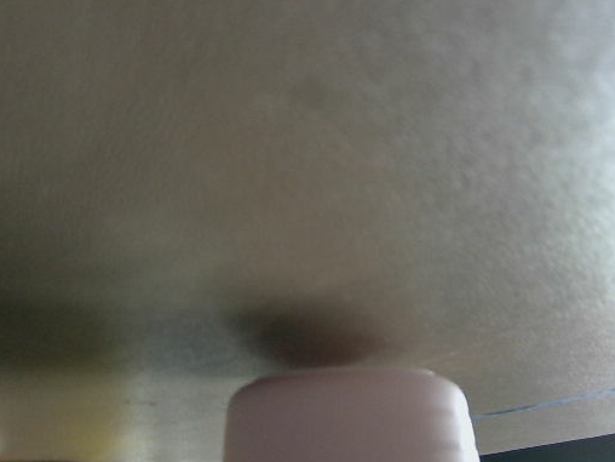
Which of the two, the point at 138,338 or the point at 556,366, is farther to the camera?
the point at 556,366

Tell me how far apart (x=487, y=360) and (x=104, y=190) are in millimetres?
143

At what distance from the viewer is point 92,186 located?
6.2cm

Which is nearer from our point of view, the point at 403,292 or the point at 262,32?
the point at 262,32

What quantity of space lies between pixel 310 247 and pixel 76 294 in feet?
0.125

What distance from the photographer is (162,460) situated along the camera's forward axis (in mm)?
317

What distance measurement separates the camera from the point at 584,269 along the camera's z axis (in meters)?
0.108

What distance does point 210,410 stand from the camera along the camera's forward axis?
19.4cm

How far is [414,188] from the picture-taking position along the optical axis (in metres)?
0.071

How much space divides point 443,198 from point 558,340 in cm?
10.7

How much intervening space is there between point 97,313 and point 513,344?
0.115 m

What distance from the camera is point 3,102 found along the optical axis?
0.158 feet

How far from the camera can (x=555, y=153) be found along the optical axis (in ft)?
0.221

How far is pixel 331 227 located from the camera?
78 millimetres

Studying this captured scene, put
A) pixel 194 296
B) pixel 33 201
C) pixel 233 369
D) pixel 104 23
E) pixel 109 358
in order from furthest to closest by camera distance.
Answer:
pixel 233 369
pixel 109 358
pixel 194 296
pixel 33 201
pixel 104 23

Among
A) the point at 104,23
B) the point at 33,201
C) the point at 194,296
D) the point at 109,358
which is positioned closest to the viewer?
the point at 104,23

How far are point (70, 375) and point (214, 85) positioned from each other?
106 mm

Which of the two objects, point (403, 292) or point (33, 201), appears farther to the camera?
point (403, 292)

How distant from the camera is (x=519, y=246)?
93mm

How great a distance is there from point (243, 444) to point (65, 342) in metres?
0.040

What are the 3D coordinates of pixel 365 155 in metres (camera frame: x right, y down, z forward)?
(0.006, -0.008, 0.063)

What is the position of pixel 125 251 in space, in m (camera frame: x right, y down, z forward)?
(-0.025, 0.003, 0.077)

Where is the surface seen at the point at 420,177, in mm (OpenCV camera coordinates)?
(14, -7, 69)
